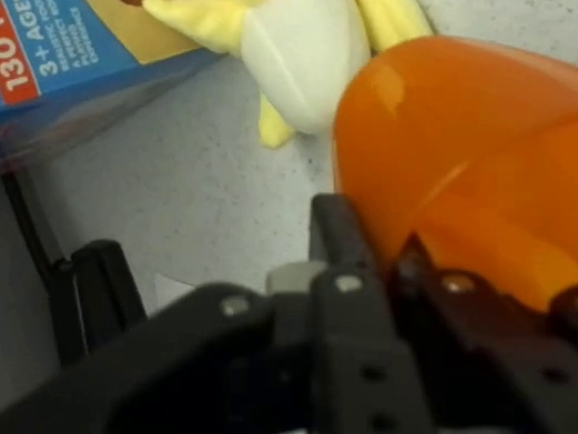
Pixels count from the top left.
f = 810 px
### Can you tell how far the point at (174, 48) is from the camera (cm)?
33.8

### please estimate depth for the point at (310, 28)
(in cm)
29.5

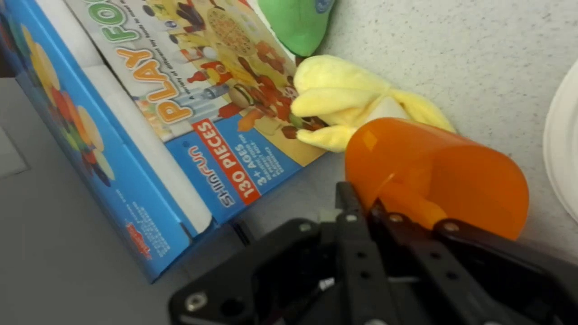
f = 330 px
### Can you tell how far the orange cup near (478, 181) is from the camera (cm)?
15.0

### please estimate depth for the point at (408, 95)
(in cm)
24.6

